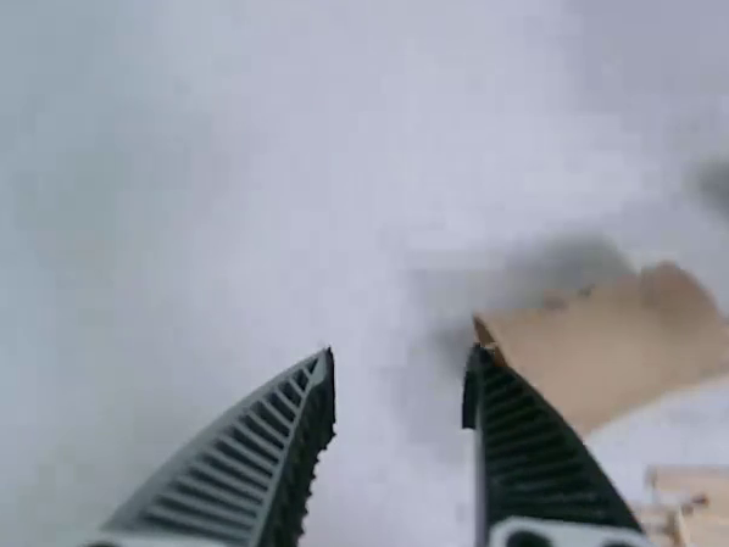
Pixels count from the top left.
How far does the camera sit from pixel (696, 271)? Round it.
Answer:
Approx. 0.27 meters.
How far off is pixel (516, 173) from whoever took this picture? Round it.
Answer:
Approx. 0.29 meters.
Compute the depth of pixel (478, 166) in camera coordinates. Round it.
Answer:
Approx. 0.29 meters.
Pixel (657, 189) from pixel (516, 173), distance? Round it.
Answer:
Approx. 0.07 meters.
